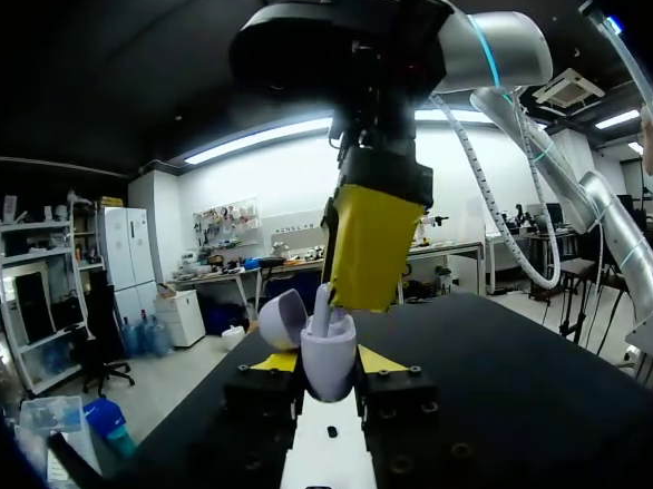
**Question:** Does point 197,189 sit beyond the 6 meters mark from the camera? True or false?
**Answer:** false

**Question:** Work out how far point 321,204 is from the camera's viewpoint. Measure in metres.
**Answer:** 3.16 meters

**Question:** How far does the camera sit from point 192,110 in metres?
**Answer:** 2.74 meters

**Question:** I'd like the distance from the camera to point 459,328. Measure in metres.
**Answer:** 0.43 meters

**Question:** Point 465,218 — depth in metres?
**Answer:** 2.72 meters

**Question:** What is the depth value of point 519,174 in metres?
**Answer:** 2.77 meters

